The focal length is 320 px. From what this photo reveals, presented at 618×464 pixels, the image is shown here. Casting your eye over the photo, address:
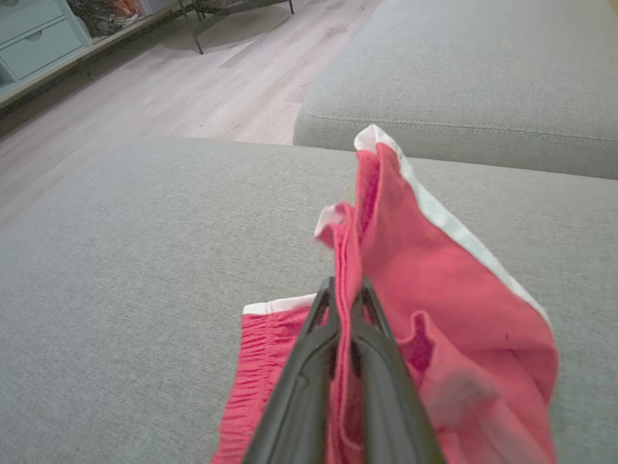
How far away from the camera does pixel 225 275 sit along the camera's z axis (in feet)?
0.856

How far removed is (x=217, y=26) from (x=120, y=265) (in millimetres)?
2544

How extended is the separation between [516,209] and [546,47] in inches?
15.84

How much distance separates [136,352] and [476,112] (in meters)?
0.474

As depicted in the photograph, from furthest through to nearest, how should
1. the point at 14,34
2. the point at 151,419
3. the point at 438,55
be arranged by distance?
the point at 14,34, the point at 438,55, the point at 151,419

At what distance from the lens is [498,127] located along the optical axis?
409 mm

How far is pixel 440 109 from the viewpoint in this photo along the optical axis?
0.448 m

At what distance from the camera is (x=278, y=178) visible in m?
0.347

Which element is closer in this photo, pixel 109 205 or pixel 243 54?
pixel 109 205

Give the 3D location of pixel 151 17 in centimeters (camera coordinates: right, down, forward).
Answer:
(-102.8, -140.8, 226.2)

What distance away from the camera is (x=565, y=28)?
1.667 ft

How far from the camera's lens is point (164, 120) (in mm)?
1476

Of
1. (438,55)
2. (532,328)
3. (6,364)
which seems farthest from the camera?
(438,55)

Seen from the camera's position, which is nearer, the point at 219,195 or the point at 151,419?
the point at 151,419

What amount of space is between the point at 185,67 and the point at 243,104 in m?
0.704

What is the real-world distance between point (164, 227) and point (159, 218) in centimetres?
1.7

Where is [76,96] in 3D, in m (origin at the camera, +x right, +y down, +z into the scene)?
(-1.291, -0.753, 1.927)

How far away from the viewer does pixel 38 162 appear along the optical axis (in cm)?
144.8

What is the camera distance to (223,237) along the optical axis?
294 mm

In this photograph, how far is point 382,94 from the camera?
1.624ft

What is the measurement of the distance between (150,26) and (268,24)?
1.065 m

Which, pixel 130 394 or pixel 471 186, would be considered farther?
pixel 471 186

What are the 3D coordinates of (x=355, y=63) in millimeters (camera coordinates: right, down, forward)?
(84, -299, 582)
